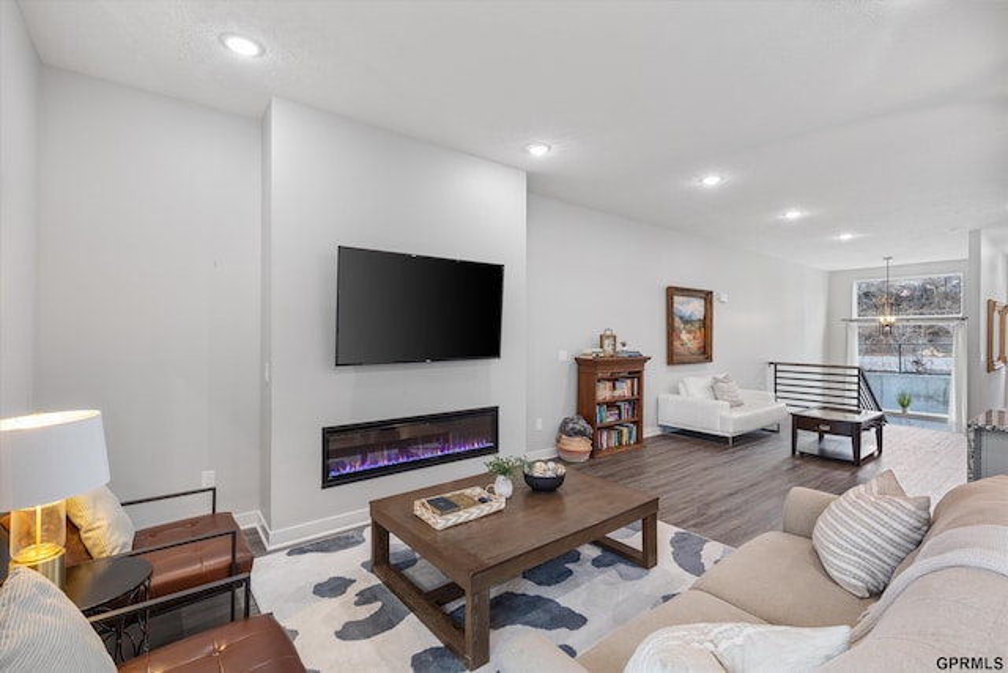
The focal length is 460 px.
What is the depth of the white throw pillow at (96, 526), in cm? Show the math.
Edges: (87, 492), (123, 553)
Actual size ≈ 30.0 cm
Size in pixels = √((123 - 87)² + (553 - 492)²) = 71 px
Depth = focal length · actual size / size in pixels = 460 · 30.0 / 71 = 194.4 cm
